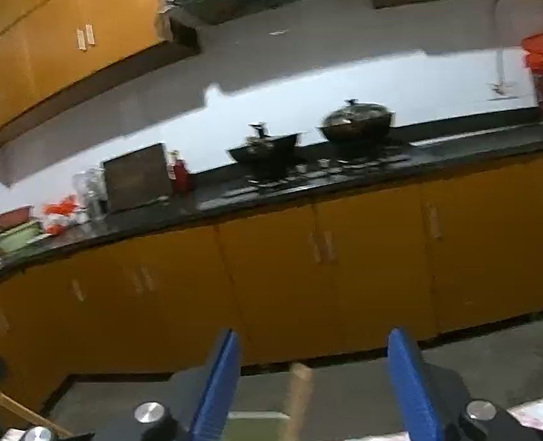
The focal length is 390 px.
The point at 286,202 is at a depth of 1.40 m.
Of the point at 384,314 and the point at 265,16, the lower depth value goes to the point at 384,314.
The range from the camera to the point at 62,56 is 1.63 m.
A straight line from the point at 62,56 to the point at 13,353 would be 1.46 m long.
